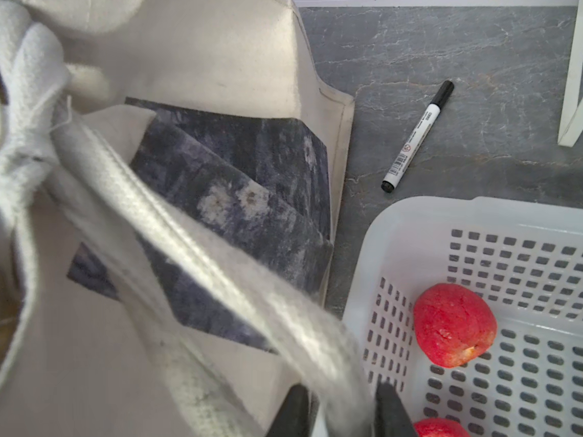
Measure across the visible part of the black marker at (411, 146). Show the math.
True span ≈ 13.8 cm
Edge pixels: (385, 190), (450, 81)
Apparent span = √((450 - 385)² + (190 - 81)²) = 127 px
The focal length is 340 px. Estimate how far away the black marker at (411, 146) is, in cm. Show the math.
Depth = focal length × true span / apparent span = 340 × 13.8 / 127 = 36.9 cm
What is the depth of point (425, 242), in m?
0.23
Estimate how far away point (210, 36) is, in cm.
22.3
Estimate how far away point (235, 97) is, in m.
0.24
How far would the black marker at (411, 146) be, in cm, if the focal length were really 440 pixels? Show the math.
Depth = focal length × true span / apparent span = 440 × 13.8 / 127 = 47.8 cm
